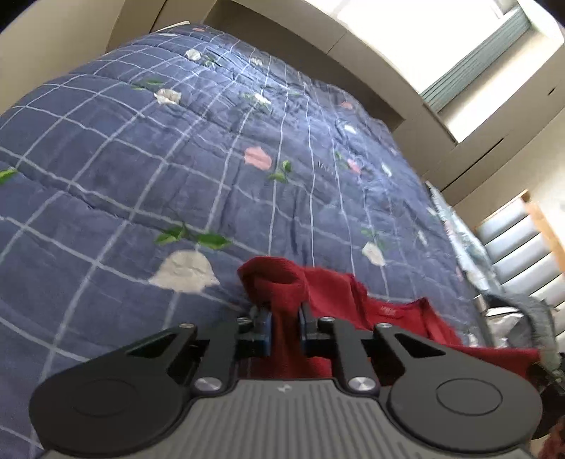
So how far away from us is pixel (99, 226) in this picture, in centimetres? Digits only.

16.1

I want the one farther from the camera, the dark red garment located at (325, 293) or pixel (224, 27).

pixel (224, 27)

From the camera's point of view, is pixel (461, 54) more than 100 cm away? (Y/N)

Y

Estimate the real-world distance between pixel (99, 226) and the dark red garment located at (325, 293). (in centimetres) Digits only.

21.4

